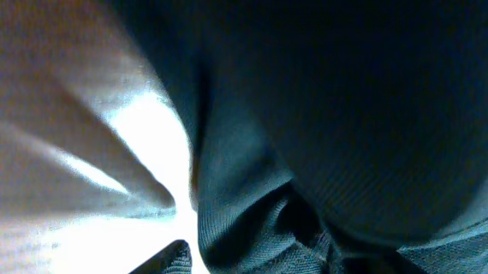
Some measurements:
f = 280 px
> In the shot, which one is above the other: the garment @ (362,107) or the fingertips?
the garment @ (362,107)
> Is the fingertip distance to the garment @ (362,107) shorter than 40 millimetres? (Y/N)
N
